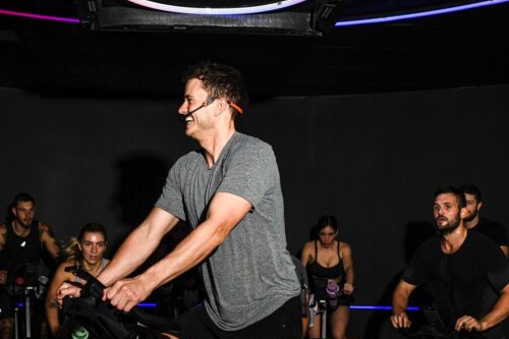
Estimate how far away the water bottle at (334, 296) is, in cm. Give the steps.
Endpoints: (330, 279), (333, 309)
True size ≈ 24.0 cm
Size in the image = √((333 - 330)² + (309 - 279)²) = 30 px
Focal length ≈ 760 px
Distance = focal length × true size / size in the image = 760 × 24.0 / 30 = 608.0 cm
